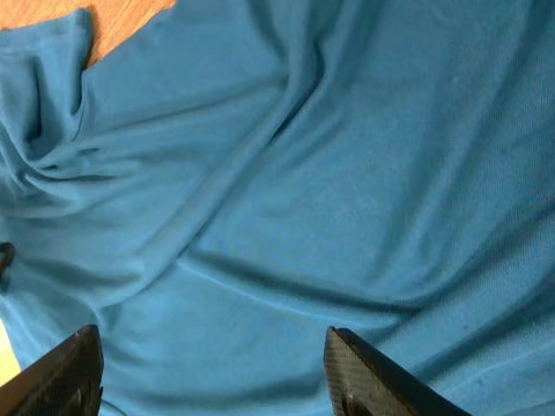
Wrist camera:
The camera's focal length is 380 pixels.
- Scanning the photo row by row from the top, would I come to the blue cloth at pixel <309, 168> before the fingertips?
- yes
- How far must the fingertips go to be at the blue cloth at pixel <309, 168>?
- 20.3cm
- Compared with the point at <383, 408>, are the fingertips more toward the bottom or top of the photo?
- top
